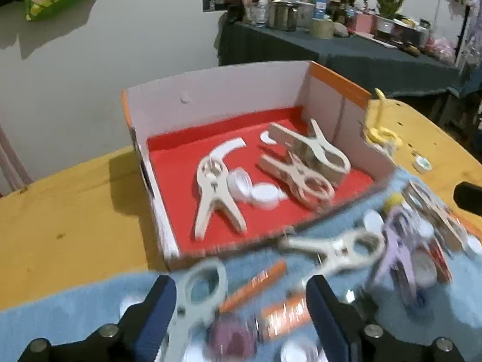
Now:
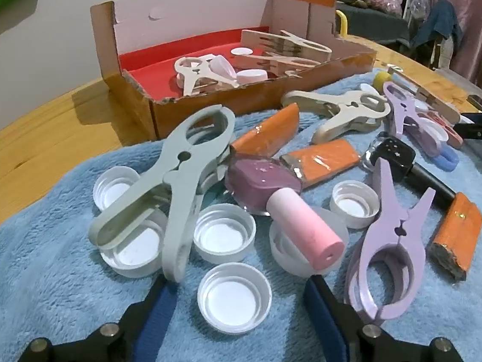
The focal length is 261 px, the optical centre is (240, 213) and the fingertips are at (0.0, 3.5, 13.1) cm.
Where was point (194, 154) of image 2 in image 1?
[188, 312]
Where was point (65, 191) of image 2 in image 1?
[101, 295]
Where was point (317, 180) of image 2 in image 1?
[276, 337]
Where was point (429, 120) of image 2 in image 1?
[423, 255]
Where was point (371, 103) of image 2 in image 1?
[366, 243]
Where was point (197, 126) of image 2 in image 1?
[196, 279]
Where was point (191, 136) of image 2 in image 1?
[190, 290]
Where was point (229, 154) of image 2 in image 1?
[213, 316]
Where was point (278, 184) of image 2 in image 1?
[233, 353]
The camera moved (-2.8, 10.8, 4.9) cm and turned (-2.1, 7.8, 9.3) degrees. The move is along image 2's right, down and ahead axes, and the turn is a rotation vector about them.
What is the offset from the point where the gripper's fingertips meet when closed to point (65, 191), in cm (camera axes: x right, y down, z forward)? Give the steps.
In image 1: (101, 295)
Lens distortion: too large to triangulate
Depth ≈ 13.8 cm
Right of the camera ≈ -11.0 cm
Down from the camera ≈ -1.4 cm
From the fingertips = (right, down, depth) - fingertips = (-11.0, -1.4, 13.8) - (0.0, 3.5, 13.1) = (-11.0, -4.9, 0.7) cm
Between the fingers? no
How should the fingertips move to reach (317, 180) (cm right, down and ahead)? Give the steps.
In image 1: (276, 337)
Lens distortion: too large to triangulate
Depth ≈ 15.4 cm
Right of the camera ≈ 4.7 cm
Down from the camera ≈ -2.0 cm
From the fingertips = (right, down, depth) - fingertips = (4.7, -2.0, 15.4) - (0.0, 3.5, 13.1) = (4.7, -5.5, 2.3) cm
Between the fingers? no
